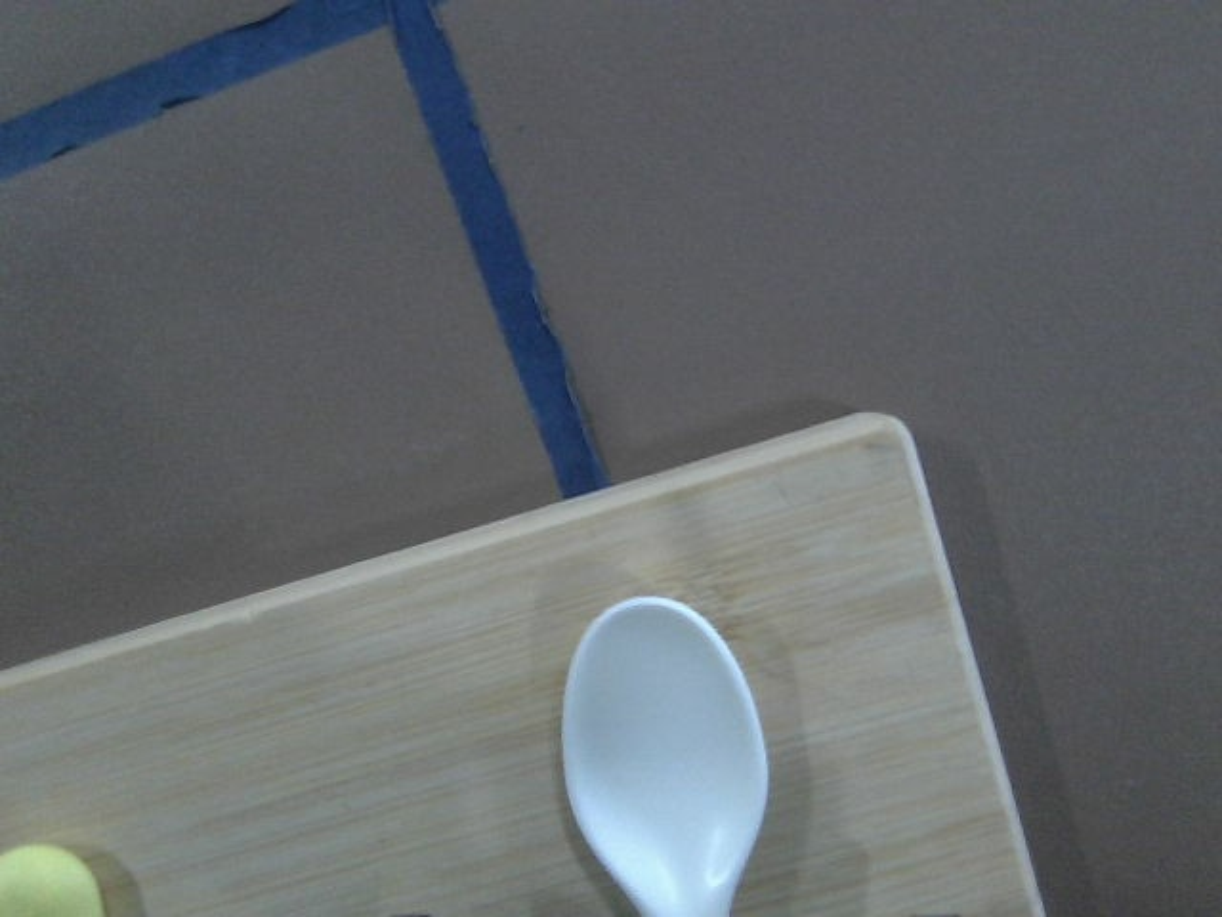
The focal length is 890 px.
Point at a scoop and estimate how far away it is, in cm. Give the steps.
Position in the image: (659, 726)
Edges: (564, 756), (764, 756)
Apparent span = 764 - 564 = 200 px
Real span ~ 3.3 cm
Depth = focal length * real span / apparent span = 890 * 3.3 / 200 = 14.7 cm
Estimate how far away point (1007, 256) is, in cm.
16.4
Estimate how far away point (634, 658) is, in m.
0.149
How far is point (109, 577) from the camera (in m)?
0.173
